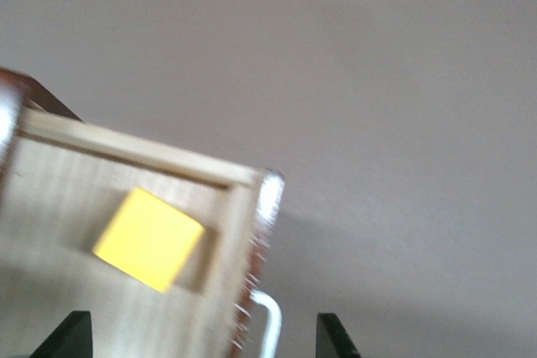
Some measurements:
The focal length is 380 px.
Taken left-right from the claw, the yellow block at (x=149, y=239) is located 3.8 centimetres left.
To be aimed dead at the yellow block at (x=149, y=239), I should move in my camera view up.
Along the tool axis, the yellow block at (x=149, y=239) sits beyond the tool tip by 7.4 centimetres.
